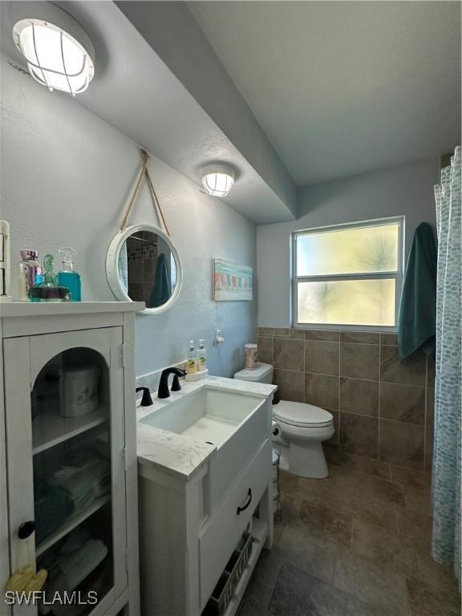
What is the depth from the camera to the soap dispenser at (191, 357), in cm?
147.9
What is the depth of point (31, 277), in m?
0.733
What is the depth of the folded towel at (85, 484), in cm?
70.4
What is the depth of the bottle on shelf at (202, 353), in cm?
154.5
